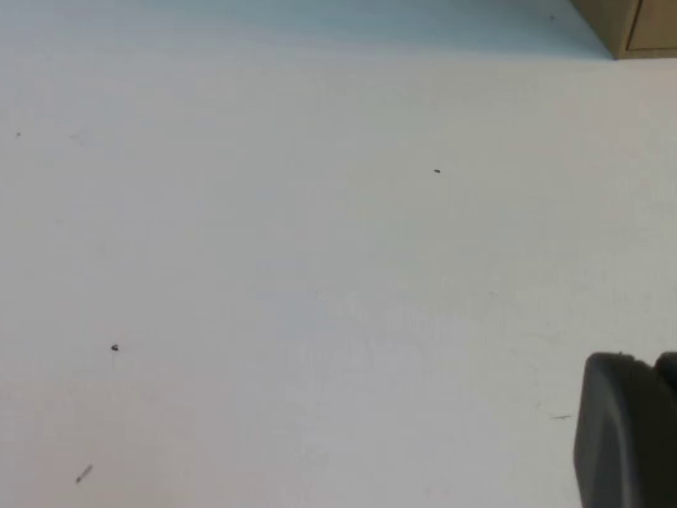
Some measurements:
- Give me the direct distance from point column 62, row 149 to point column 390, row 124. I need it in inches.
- 6.3in
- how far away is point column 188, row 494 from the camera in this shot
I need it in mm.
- 235mm
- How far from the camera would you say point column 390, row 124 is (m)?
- 0.392m
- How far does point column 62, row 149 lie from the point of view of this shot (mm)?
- 368mm
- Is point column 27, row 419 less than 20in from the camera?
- Yes
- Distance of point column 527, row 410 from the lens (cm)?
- 26.2cm
